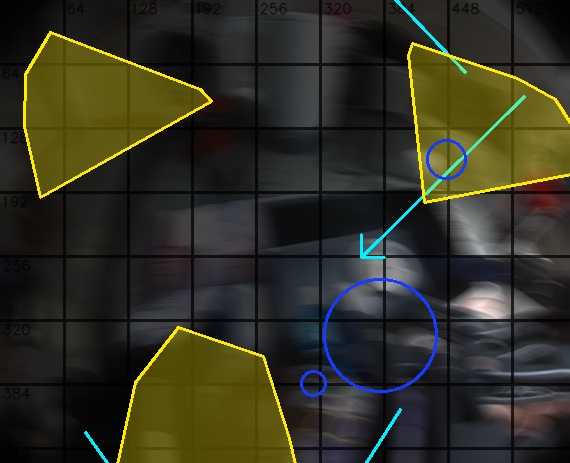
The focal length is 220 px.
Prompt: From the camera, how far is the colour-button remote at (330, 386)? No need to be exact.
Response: About 0.15 m

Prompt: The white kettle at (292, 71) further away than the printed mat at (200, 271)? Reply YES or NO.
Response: YES

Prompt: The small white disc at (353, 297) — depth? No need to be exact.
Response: About 0.19 m

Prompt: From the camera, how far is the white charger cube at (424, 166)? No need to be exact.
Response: About 0.30 m

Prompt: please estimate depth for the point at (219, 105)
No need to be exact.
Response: About 0.78 m

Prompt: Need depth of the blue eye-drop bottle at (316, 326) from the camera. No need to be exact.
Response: About 0.17 m

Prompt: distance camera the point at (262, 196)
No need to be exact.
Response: About 0.28 m

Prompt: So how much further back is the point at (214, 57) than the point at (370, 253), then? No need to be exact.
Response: About 0.59 m

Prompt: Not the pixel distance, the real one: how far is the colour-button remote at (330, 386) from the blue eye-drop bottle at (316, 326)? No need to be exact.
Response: About 0.06 m

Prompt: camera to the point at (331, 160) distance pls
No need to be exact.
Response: About 0.32 m

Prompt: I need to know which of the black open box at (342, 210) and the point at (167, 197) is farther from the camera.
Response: The point at (167, 197)

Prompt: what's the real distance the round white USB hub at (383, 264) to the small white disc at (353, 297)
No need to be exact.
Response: About 0.04 m

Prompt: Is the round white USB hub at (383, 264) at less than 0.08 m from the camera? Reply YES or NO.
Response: NO

